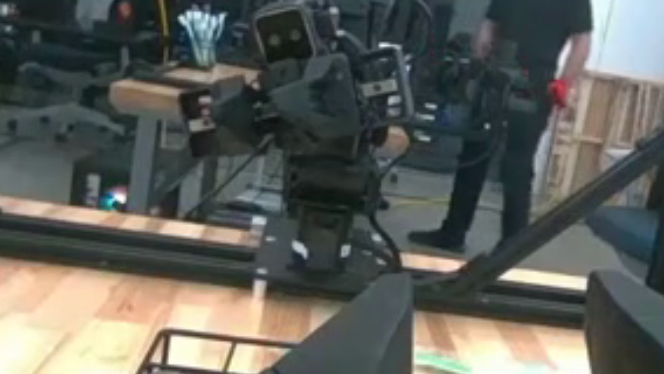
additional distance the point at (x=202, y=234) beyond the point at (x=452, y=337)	19.1cm
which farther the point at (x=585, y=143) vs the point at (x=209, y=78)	The point at (x=585, y=143)
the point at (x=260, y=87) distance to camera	62.9cm
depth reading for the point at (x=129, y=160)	258.8cm
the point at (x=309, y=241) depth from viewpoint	75.0cm
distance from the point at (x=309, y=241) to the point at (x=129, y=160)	194.8cm
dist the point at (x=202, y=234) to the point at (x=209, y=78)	143.7cm
